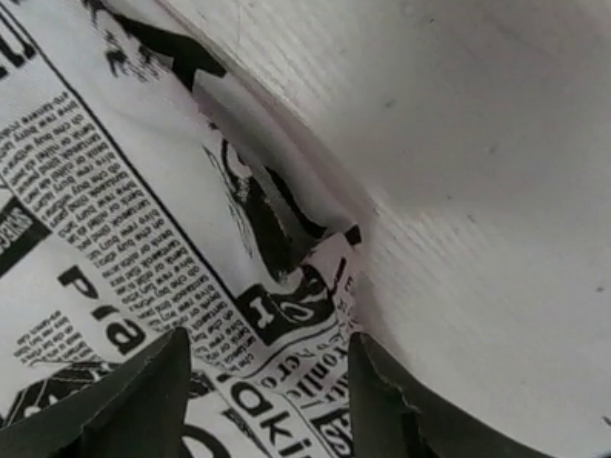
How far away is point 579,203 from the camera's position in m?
0.171

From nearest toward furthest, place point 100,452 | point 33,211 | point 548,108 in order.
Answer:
point 100,452, point 548,108, point 33,211

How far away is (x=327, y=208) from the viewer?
0.606ft

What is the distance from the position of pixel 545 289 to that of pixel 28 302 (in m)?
0.179

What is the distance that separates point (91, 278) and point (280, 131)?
0.084 m

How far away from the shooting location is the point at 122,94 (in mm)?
179

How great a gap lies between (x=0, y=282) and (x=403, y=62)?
162 millimetres

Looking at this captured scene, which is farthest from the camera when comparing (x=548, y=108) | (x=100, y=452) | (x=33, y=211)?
(x=33, y=211)

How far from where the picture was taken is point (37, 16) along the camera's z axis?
0.177 meters

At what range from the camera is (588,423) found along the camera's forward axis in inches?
7.94

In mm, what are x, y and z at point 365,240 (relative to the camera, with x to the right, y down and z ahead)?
(19, 4, 191)

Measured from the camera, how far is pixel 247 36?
0.567 feet

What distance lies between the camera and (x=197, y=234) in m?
0.188

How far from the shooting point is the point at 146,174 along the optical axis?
0.186 meters

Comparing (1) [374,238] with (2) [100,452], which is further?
(1) [374,238]

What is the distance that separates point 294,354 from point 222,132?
0.077 meters

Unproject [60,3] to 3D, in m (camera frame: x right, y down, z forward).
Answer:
(-0.070, -0.064, 0.174)

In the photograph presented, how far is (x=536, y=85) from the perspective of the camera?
16.1 centimetres

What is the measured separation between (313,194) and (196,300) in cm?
5.2

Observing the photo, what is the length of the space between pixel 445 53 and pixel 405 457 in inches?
4.63

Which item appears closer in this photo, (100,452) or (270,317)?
(100,452)

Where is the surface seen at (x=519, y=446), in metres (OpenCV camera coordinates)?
(0.029, 0.029, 0.079)
